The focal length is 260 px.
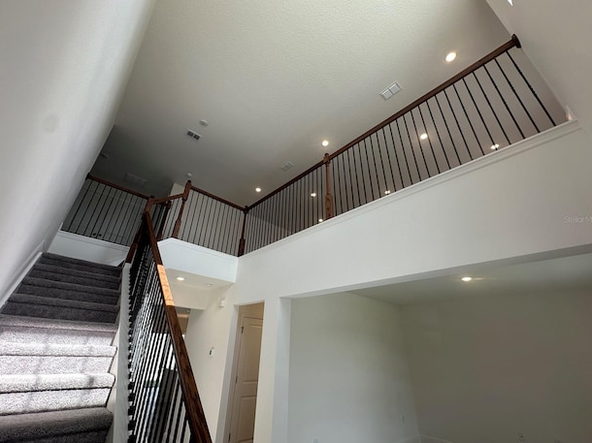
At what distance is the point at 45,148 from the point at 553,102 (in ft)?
18.9

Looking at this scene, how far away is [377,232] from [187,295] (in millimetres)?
3726

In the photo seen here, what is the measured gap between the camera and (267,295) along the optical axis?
3.58 m

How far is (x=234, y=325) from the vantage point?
407 centimetres

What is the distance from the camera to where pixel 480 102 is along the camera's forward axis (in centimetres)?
391

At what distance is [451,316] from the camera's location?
571cm

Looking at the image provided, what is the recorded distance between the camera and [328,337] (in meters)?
4.42

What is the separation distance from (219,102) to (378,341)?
17.3 ft

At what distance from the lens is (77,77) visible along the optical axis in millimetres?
1112

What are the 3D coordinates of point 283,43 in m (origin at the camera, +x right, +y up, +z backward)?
(-0.15, 2.14, -3.13)

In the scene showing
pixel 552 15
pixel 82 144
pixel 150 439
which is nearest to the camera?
pixel 552 15

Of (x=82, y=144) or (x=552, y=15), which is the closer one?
(x=552, y=15)

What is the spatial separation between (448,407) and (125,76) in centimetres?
766

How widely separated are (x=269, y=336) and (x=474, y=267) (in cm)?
233

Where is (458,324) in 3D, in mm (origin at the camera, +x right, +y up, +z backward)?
(3370, -2134, -5583)

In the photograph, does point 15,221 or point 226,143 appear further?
point 226,143

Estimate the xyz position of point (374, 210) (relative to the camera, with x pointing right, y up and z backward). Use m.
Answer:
(0.79, 0.11, -2.70)

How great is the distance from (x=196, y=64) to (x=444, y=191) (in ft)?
10.9

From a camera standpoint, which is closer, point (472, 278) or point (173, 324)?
point (173, 324)

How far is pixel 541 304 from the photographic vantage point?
4.83 meters

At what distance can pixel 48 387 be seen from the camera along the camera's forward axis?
66.5 inches

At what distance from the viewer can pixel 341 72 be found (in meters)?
3.47

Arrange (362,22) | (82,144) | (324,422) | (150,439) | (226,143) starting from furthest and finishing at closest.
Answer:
(226,143) → (324,422) → (362,22) → (82,144) → (150,439)
